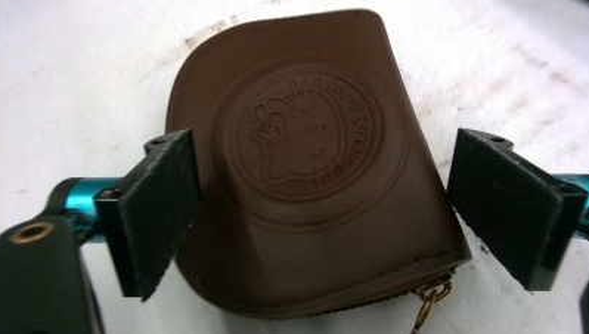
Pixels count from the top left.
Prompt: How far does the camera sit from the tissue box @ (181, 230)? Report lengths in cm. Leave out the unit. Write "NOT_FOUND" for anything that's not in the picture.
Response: NOT_FOUND

Prompt: Point to the pouch, then give the depth in cm. Write "NOT_FOUND" for anything that's not in the picture.
Response: (310, 172), 9.7 cm

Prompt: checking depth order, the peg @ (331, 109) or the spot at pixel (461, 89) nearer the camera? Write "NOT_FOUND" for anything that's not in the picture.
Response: NOT_FOUND

